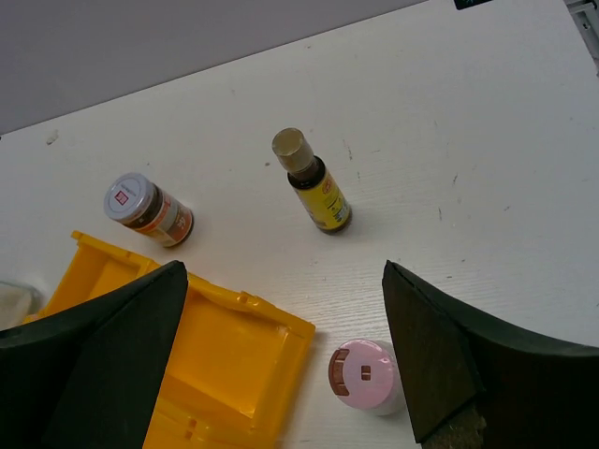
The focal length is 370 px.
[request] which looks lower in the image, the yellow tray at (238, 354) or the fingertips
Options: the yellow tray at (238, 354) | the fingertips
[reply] the yellow tray at (238, 354)
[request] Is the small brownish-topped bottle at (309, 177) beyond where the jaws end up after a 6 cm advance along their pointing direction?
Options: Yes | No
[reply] Yes
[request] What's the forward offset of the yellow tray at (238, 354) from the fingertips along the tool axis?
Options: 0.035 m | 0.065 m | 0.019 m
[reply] 0.065 m
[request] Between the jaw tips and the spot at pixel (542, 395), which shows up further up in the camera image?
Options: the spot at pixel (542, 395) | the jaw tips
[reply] the jaw tips
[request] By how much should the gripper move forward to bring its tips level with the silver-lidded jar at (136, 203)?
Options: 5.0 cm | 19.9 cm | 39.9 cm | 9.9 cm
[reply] 19.9 cm
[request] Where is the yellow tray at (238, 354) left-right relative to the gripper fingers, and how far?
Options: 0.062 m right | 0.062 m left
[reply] 0.062 m left
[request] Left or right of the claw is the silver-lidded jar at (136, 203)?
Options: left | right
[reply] left
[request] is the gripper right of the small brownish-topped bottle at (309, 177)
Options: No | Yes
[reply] No
